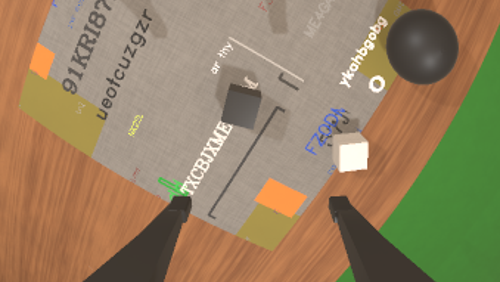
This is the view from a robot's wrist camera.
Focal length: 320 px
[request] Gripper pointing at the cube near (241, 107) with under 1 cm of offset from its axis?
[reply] No.
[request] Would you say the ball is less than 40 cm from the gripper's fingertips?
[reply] Yes.
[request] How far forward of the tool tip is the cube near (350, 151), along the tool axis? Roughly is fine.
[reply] 11 cm.
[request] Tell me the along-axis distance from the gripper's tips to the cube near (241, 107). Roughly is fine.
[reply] 11 cm.
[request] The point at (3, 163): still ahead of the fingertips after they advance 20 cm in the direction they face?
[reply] No.
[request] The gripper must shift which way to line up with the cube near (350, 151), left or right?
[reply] Right.
